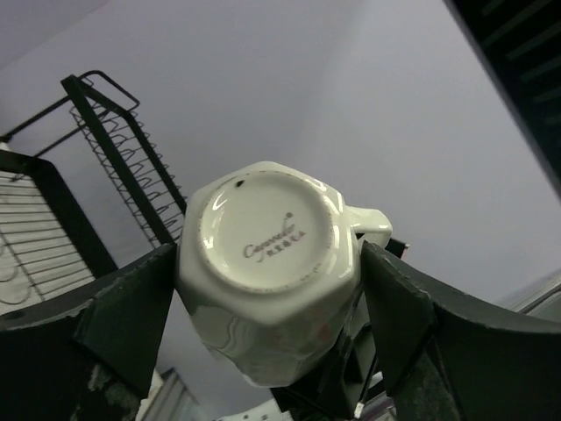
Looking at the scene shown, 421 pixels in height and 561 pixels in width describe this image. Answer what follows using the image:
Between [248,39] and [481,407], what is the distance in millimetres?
803

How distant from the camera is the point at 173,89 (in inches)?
28.98

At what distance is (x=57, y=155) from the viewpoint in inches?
28.53

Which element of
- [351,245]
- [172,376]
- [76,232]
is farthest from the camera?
[172,376]

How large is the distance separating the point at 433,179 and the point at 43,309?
77.4 centimetres

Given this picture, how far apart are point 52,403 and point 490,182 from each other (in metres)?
0.856

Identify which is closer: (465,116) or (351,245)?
(351,245)

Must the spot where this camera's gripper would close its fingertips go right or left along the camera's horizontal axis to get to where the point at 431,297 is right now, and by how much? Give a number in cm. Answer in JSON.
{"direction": "right", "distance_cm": 4.5}

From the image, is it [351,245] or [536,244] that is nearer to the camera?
[351,245]

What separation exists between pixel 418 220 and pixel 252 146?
0.399 metres

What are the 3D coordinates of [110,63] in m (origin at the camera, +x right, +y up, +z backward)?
(-0.377, 0.322, -0.729)

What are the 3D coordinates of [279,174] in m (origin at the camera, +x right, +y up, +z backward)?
(-0.003, 0.015, -0.132)

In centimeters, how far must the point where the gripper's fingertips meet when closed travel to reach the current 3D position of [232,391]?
71.7

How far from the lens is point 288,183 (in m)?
0.131

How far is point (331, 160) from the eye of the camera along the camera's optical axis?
0.747m

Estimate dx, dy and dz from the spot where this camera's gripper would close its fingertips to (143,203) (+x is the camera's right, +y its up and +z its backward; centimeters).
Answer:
(-17.6, 3.7, -29.1)

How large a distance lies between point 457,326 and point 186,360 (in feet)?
2.566

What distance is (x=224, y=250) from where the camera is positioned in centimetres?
12.1

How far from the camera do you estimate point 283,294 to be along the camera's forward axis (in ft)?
0.368

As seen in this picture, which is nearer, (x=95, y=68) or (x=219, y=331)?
(x=219, y=331)

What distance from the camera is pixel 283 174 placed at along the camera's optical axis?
132 millimetres

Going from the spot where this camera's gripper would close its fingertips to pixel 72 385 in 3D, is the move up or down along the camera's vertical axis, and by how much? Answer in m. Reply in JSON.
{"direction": "down", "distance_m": 0.017}

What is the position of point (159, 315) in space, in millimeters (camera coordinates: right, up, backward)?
(-49, -39, -131)

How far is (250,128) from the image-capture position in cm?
74.2

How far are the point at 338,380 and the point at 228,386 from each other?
25.41 inches

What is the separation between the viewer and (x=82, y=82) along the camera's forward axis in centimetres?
45.7

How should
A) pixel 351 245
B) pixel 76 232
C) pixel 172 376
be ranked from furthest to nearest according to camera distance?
1. pixel 172 376
2. pixel 76 232
3. pixel 351 245
